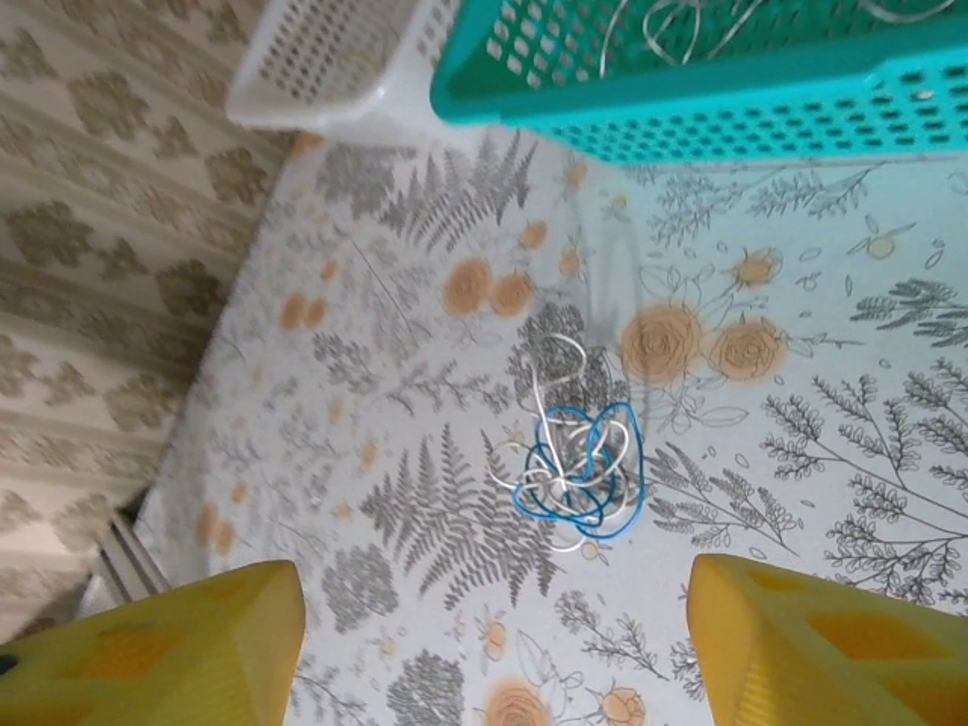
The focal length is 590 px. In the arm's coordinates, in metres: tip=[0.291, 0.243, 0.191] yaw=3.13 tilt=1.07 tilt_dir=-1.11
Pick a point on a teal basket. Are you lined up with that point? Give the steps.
Teal basket: at (814, 79)
Going straight down, the gripper lands at: (799, 619)
Gap right in the picture: about 0.064 m
Gap up in the picture: about 0.130 m
Picture right, in the arm's axes = (cos(yaw), sin(yaw)) = (cos(3.13), sin(3.13)) = (-1.000, 0.012)
Picture up, in the arm's axes = (-sin(yaw), cos(yaw)) = (-0.012, -1.000)
Move = gap right * picture right + gap up * picture up = 0.064 * (-1.000, 0.012) + 0.130 * (-0.012, -1.000) = (-0.066, -0.129) m
Target = tip + move = (0.291, 0.243) + (-0.066, -0.129) = (0.225, 0.114) m
Length of the move = sqrt((-0.066)^2 + (-0.129)^2) = 0.145 m
Lined up (within 0.02 m)? 0.145 >= 0.02, so no
